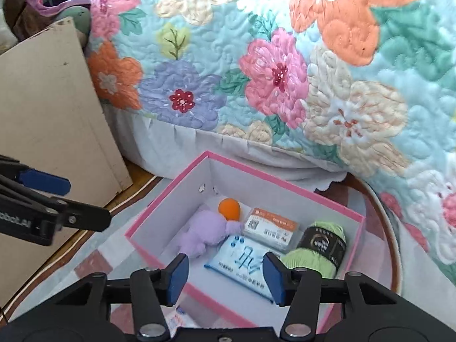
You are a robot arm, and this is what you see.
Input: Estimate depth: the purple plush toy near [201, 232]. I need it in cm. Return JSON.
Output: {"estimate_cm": 40.2}
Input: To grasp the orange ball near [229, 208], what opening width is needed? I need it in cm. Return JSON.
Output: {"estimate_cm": 4.0}
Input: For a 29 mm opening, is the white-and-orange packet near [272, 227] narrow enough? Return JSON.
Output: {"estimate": false}
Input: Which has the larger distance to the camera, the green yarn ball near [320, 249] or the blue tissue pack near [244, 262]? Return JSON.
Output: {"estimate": "blue tissue pack"}
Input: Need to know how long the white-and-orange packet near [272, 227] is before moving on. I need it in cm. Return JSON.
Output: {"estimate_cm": 8.3}
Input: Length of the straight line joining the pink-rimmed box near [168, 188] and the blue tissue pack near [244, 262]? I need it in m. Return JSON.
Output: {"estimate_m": 0.167}
